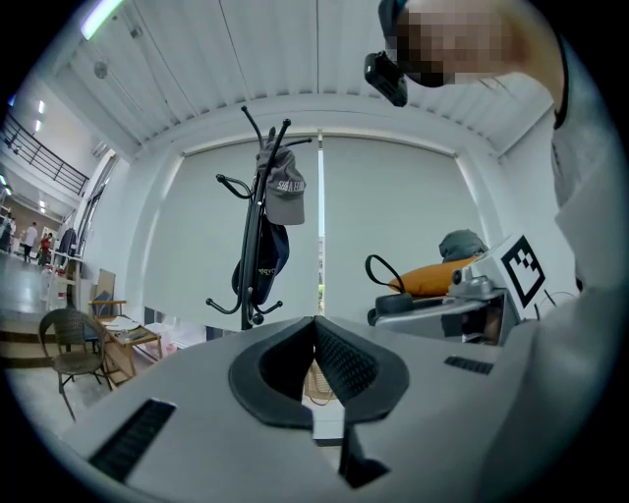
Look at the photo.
What depth does the camera see the spot at column 209, row 134 at?
(1) 124.5 centimeters (2) 184.7 centimeters
(1) 124.5 centimeters
What is the distance between the camera and the spot at column 179, row 231?
(1) 109.1 centimeters (2) 51.7 centimeters
(1) 109.1 centimeters
how far away is the spot at column 225, row 192 from the camera in this shot
(1) 196.8 centimeters (2) 329.5 centimeters (3) 551.9 centimeters (4) 117.5 centimeters
(4) 117.5 centimeters
Tell me how far into the scene the spot at column 264, row 287 sits, measured from the camera.
(1) 38.7 centimeters (2) 23.0 centimeters (3) 65.1 centimeters
(1) 38.7 centimeters
How far away from the viewer does the spot at column 302, row 289 sit?
(1) 96.3 centimeters (2) 60.6 centimeters
(1) 96.3 centimeters
